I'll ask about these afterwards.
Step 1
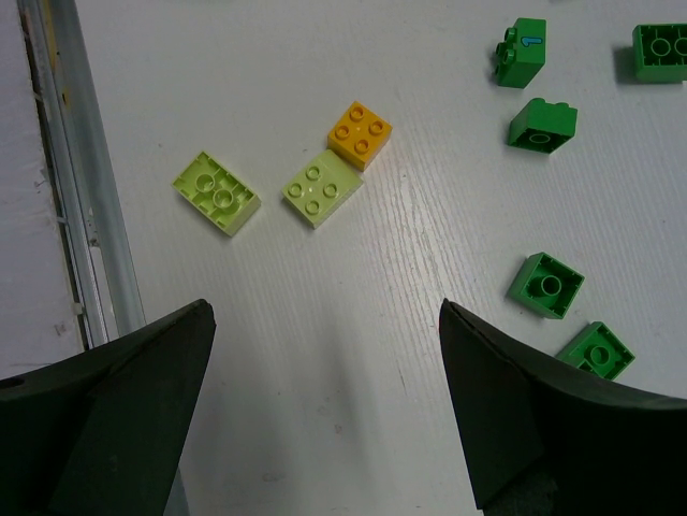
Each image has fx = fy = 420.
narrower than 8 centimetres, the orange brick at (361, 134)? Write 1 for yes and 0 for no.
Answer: 1
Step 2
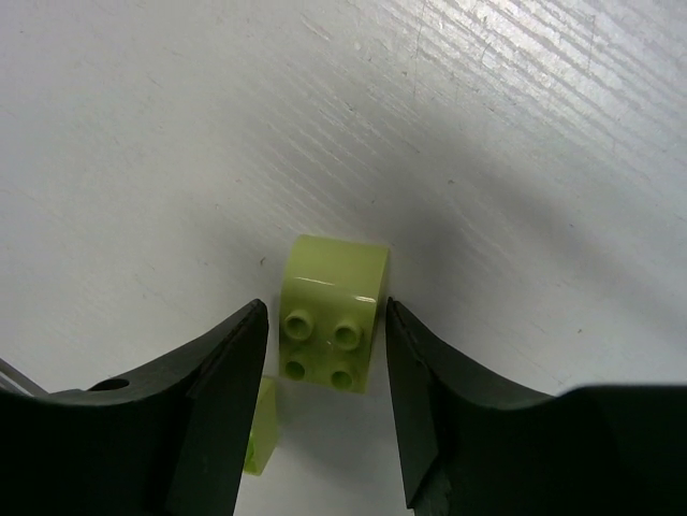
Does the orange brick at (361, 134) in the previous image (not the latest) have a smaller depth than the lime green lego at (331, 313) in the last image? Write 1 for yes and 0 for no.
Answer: 0
